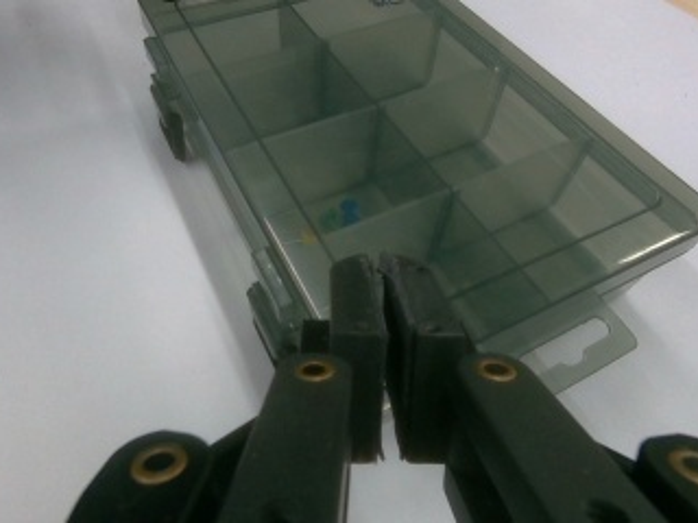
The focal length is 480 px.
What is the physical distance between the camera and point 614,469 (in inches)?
2.01

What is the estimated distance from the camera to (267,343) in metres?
0.149

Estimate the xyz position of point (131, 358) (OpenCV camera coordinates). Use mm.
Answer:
(-75, 34, 161)

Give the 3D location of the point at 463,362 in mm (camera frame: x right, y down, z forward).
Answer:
(17, 15, 71)

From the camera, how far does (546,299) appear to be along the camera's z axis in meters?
0.135

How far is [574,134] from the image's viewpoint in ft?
0.609

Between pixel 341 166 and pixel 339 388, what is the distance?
0.461 ft

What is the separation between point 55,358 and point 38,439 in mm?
27

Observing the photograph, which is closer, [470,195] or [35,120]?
[470,195]

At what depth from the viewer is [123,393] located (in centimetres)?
15.5

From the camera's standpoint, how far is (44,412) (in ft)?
0.489

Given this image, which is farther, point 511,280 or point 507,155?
point 507,155

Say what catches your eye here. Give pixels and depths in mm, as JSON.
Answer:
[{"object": "box", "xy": [417, 120], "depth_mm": 196}]

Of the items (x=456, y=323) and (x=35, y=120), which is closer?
(x=456, y=323)

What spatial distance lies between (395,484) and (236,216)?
102 millimetres

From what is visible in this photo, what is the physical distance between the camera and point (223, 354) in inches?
6.48

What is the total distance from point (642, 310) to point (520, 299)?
3.25 inches

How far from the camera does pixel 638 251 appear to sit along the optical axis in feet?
0.476
